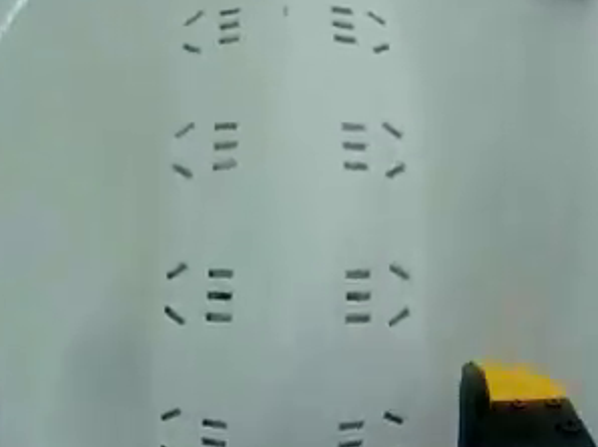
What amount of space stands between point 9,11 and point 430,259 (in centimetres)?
22.9

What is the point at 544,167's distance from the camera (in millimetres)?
160

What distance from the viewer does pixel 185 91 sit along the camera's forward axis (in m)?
0.153

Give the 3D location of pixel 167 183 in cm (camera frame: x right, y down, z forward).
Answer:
(-4.7, -1.4, 14.8)

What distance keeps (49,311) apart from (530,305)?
0.186 m

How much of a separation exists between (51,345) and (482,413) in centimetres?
14.3

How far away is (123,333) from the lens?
13.8 cm

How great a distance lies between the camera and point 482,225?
6.04 inches

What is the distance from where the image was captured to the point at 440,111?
0.526 ft

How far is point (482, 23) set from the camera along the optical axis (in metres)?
0.170

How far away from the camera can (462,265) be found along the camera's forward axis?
0.150m

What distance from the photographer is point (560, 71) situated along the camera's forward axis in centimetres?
16.9

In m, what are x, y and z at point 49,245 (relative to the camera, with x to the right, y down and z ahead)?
(-0.094, 0.010, 0.142)

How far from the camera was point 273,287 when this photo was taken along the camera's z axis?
4.66 inches

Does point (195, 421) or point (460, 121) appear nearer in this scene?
point (195, 421)

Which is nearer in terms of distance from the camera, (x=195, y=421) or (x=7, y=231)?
(x=195, y=421)

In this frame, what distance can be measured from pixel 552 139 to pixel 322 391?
143 mm

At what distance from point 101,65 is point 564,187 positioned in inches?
8.14

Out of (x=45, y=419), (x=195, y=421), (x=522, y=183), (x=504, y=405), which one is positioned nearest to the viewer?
(x=504, y=405)

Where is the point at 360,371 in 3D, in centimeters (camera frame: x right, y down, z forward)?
(1.8, 4.1, 11.4)

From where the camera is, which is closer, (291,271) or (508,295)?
(291,271)

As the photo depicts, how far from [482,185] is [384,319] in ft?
0.243

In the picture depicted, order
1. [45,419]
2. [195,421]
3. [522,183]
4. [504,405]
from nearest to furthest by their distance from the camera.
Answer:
[504,405] → [195,421] → [45,419] → [522,183]
